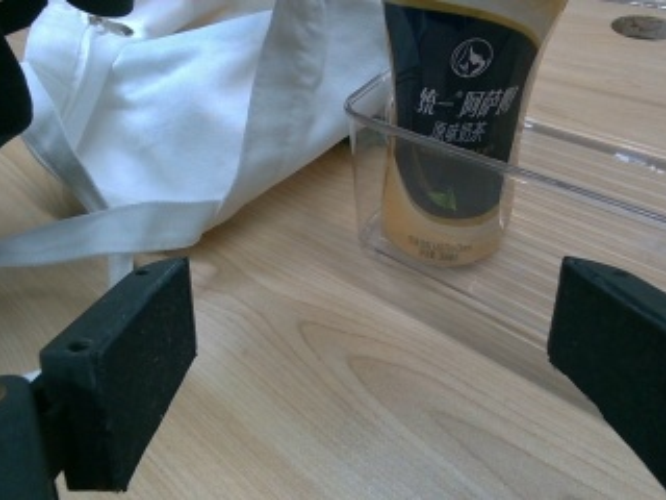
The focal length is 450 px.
* **nearer the camera, the surface at <633, 53> or the surface at <286, 265>:** The surface at <286, 265>
* **camera range to the surface at <342, 353>:** 19.1 cm
* **farther item, the surface at <261, 26> vs the surface at <531, 255>:** The surface at <261, 26>
